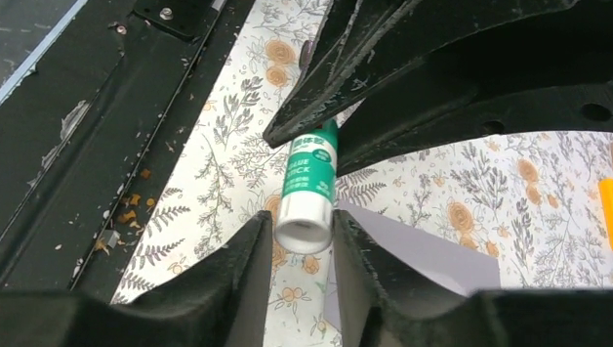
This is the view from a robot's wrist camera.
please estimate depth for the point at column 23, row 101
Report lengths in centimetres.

36.3 centimetres.

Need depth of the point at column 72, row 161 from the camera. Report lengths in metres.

0.360 metres.

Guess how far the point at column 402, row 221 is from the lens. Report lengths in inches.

19.1 inches.

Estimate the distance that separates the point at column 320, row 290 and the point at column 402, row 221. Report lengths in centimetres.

13.8 centimetres.

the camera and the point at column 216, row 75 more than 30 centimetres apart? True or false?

True.

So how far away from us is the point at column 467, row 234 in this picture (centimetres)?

51.8 centimetres.

